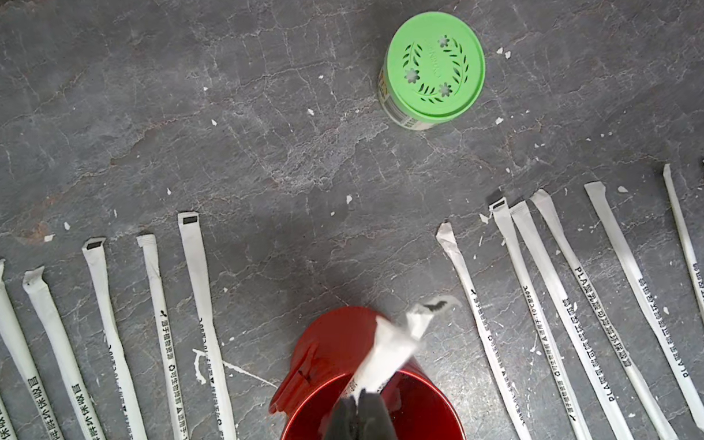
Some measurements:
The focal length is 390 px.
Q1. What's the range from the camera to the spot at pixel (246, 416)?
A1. approximately 29.6 cm

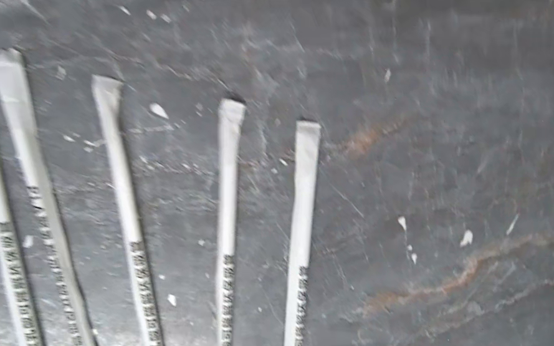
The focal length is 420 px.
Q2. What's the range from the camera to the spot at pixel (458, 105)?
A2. approximately 26.5 cm

